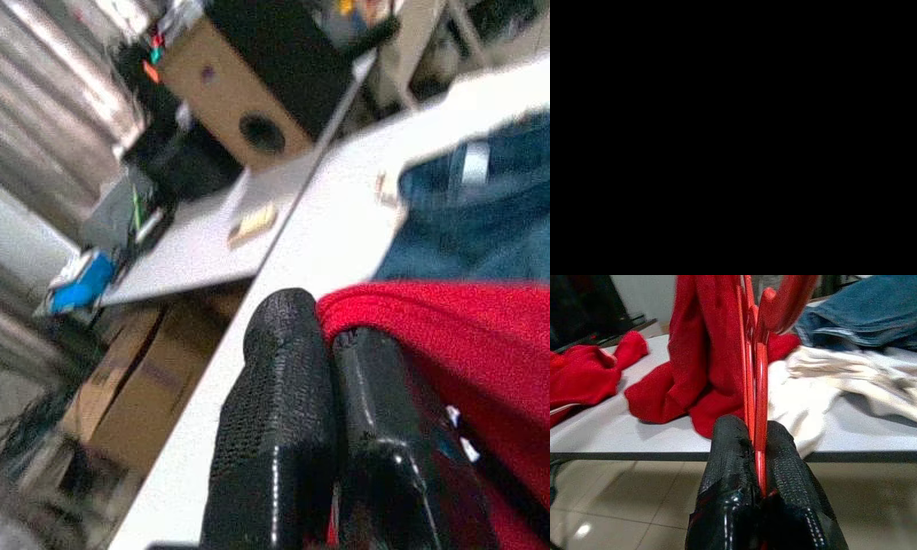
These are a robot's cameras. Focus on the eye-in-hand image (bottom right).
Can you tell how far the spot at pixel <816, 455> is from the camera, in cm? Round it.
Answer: Approximately 23 cm.
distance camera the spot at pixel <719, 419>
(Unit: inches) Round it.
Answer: 3 in or so.
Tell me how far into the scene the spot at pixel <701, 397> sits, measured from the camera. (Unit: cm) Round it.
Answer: Around 31 cm.
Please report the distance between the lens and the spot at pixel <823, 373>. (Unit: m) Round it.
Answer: Around 0.30 m.
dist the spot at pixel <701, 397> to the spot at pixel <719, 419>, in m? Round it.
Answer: approx 0.23 m
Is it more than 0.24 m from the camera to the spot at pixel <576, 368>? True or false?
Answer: True.
